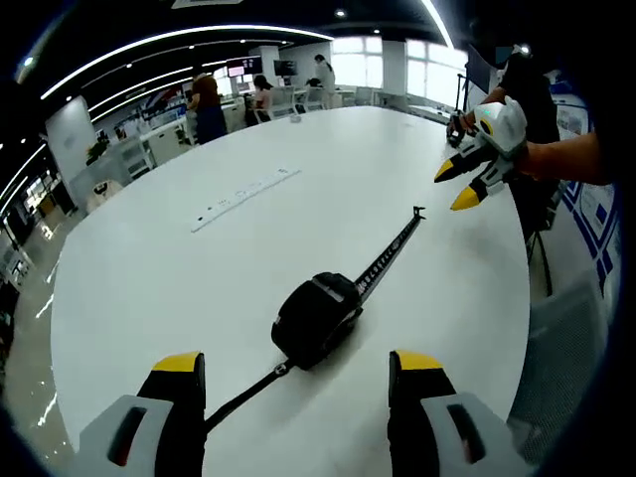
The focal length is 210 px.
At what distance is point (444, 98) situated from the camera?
281.0 centimetres

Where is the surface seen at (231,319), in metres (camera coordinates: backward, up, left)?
(-0.228, -0.080, 0.086)

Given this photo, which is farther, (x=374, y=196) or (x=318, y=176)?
(x=318, y=176)

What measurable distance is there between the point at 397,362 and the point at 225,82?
4448 millimetres

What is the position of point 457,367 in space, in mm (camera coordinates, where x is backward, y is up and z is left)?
(-163, -131, -174)

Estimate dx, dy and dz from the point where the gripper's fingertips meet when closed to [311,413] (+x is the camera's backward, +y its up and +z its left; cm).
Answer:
(-3.9, -9.4, -0.3)

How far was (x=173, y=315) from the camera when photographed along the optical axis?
0.230 metres

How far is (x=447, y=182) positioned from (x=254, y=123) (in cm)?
303.3

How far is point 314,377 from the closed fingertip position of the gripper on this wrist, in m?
0.093

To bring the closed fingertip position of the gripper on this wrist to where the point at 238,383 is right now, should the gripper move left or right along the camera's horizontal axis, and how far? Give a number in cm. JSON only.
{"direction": "left", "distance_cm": 7.0}

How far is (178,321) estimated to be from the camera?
22.4cm

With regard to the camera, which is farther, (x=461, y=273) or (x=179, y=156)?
(x=179, y=156)

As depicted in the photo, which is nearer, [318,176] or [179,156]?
[318,176]

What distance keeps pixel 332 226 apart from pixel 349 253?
64 millimetres

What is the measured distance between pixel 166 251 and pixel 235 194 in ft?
0.622

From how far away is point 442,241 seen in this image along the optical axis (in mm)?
298

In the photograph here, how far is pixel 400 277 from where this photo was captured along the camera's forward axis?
0.256m

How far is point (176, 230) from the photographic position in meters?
0.353

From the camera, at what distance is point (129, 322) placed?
0.217 m

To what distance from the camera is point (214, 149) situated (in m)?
0.692

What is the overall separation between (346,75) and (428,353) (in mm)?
5931

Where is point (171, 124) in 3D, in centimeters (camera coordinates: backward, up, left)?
(-215.5, 182.5, 190.4)

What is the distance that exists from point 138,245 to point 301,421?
41.7 cm

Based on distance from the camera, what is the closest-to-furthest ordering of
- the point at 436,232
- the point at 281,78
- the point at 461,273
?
the point at 461,273
the point at 436,232
the point at 281,78

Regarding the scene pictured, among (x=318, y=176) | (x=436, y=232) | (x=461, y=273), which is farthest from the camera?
(x=318, y=176)

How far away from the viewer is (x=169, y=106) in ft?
11.244

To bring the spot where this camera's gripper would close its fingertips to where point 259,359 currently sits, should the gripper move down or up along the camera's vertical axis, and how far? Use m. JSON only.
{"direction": "down", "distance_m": 0.053}
